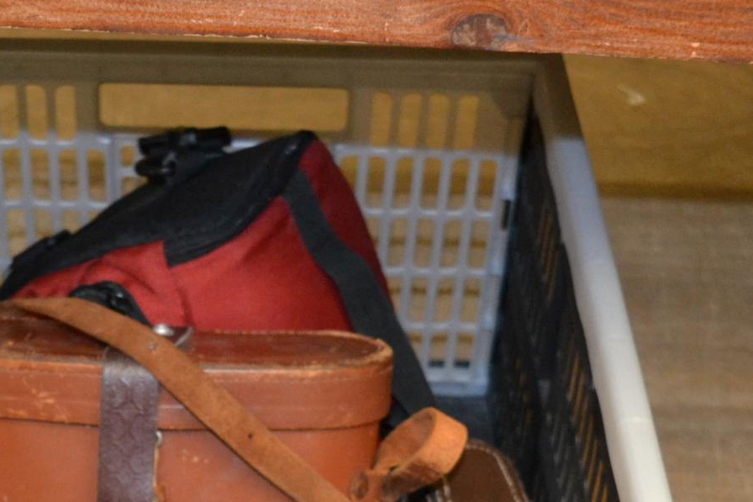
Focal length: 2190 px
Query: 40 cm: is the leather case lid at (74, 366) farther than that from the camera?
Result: Yes
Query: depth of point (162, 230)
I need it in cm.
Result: It's 97.2 cm away.
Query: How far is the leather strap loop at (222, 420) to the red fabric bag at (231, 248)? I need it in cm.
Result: Looks like 12.8 cm.
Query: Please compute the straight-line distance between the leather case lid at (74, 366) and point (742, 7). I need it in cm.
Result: About 29.4 cm, straight-line.
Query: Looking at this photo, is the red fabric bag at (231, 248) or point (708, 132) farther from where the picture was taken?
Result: Point (708, 132) is farther.
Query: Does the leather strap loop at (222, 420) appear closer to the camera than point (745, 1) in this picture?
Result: No
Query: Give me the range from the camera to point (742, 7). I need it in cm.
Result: Close to 74.4 cm.
